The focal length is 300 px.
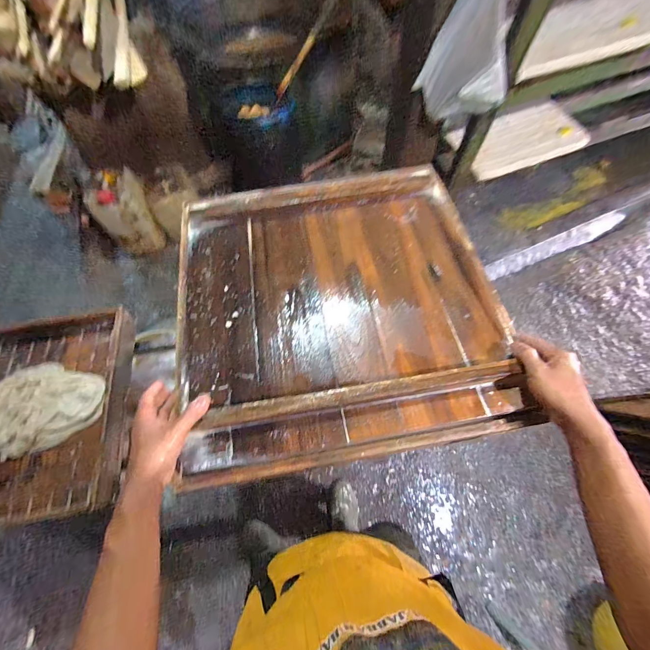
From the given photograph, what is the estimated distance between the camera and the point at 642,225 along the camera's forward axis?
1.934 metres

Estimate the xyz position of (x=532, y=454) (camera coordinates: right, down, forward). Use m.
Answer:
(0.892, 0.558, 1.307)

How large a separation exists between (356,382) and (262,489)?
108.4cm

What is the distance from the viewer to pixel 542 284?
5.728 feet

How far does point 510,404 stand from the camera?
426mm

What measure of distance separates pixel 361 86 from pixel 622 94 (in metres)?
1.300

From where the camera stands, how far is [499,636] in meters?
1.044

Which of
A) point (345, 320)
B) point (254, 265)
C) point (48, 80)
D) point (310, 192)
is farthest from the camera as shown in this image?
point (48, 80)

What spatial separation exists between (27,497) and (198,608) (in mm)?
745

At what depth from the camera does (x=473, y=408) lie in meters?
0.432

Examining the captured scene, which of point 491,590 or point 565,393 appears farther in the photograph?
point 491,590

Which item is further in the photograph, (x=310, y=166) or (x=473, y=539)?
(x=310, y=166)

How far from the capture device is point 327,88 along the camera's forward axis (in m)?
1.795

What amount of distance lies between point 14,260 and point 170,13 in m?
1.480

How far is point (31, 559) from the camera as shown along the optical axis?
3.983 ft

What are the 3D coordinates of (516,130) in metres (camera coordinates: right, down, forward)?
(0.837, -0.850, 1.360)

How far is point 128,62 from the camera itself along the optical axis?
1.193 m

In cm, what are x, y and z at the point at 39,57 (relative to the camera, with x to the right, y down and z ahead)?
(-99.6, -93.0, 106.7)

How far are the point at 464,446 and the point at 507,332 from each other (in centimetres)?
103.7

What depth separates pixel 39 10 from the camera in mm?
1018

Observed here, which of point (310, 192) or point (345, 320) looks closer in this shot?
point (345, 320)

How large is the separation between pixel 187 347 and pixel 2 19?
1.394 metres

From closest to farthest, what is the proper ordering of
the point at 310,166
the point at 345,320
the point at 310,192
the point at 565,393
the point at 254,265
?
the point at 565,393 → the point at 345,320 → the point at 254,265 → the point at 310,192 → the point at 310,166
